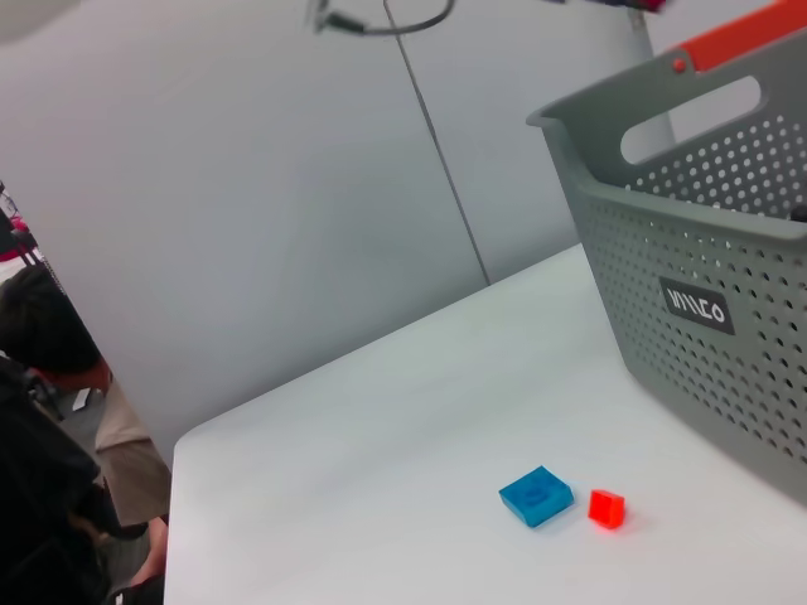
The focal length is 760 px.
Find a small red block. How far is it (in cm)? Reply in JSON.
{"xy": [607, 509], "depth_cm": 41.7}
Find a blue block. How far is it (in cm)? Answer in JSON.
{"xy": [539, 494], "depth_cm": 45.2}
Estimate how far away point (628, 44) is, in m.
0.830
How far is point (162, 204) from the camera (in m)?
0.744
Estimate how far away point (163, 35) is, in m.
0.707
